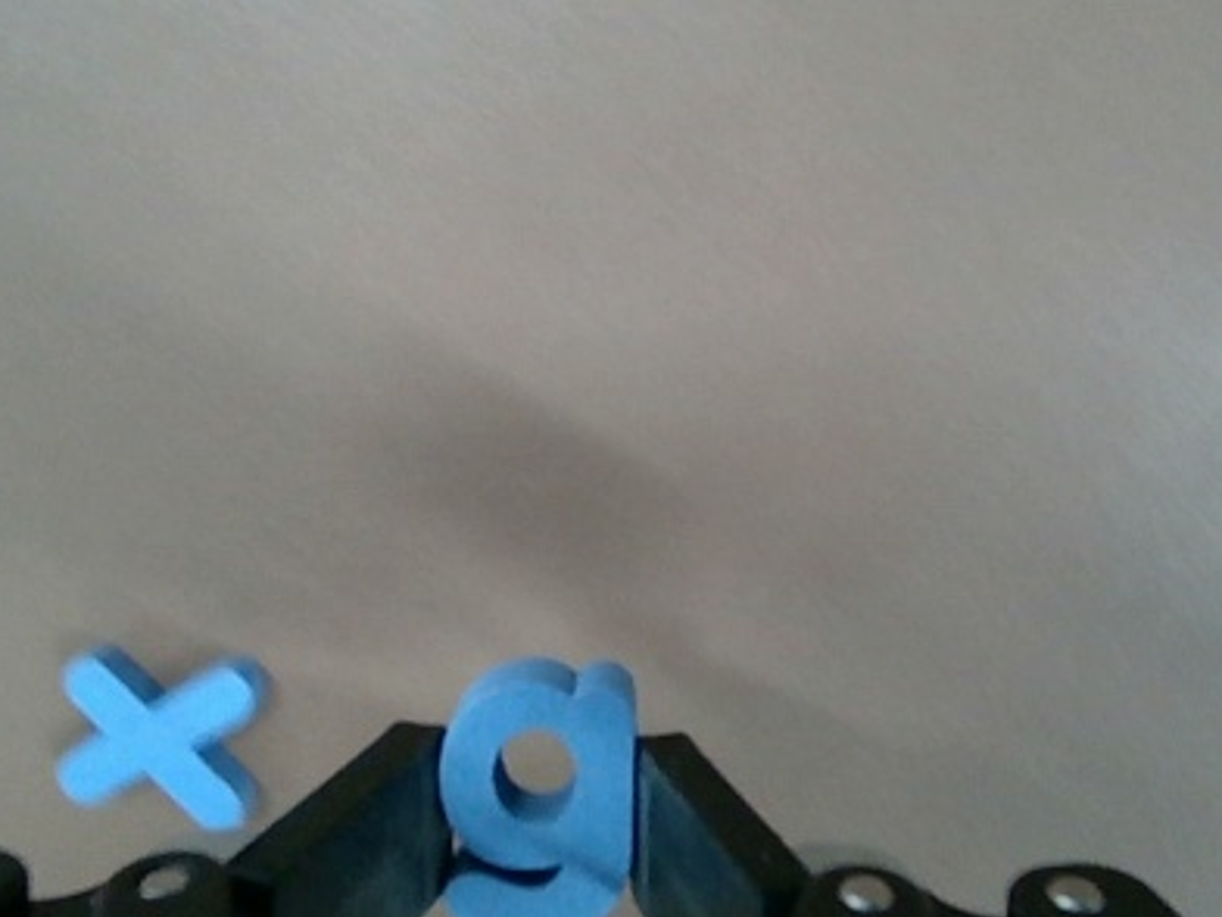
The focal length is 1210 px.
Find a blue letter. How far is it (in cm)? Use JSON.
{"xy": [550, 859], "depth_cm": 14.4}
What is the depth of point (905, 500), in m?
0.196
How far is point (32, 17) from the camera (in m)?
0.190
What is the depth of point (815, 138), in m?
0.188
